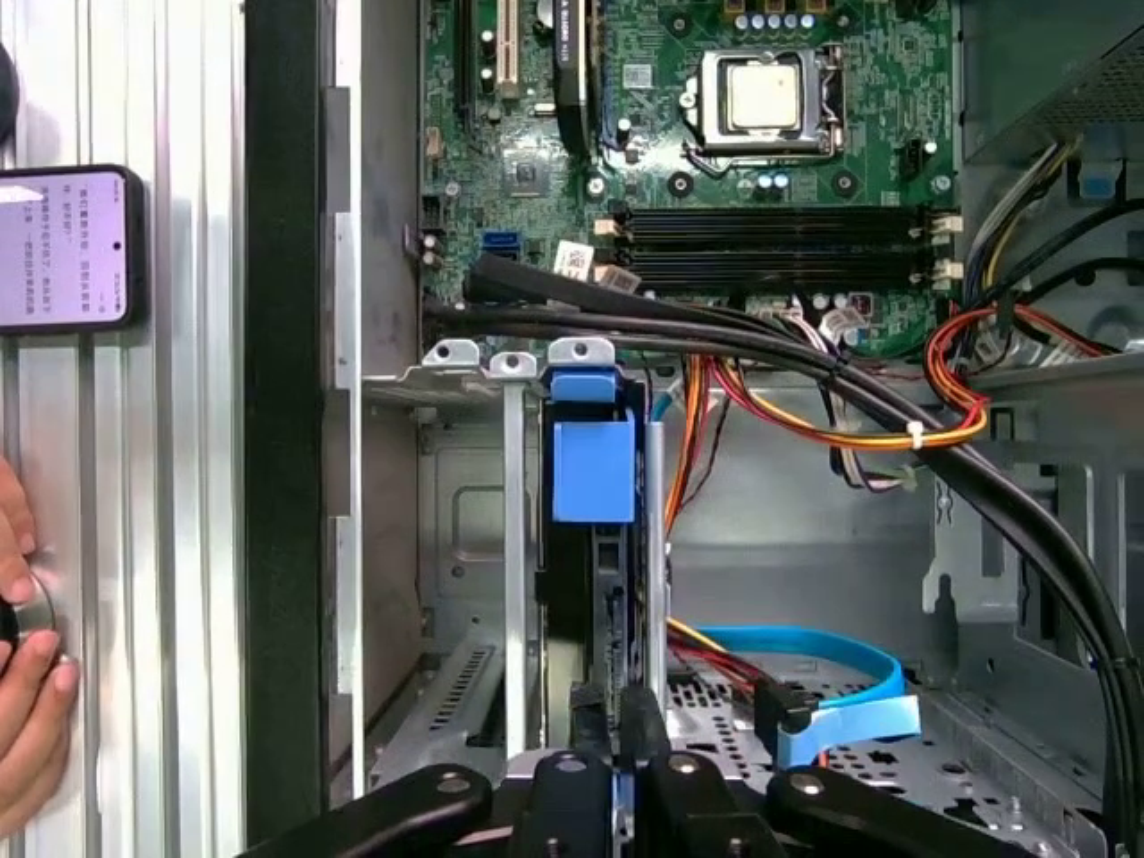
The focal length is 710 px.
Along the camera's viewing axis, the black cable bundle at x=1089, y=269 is 32 cm out.
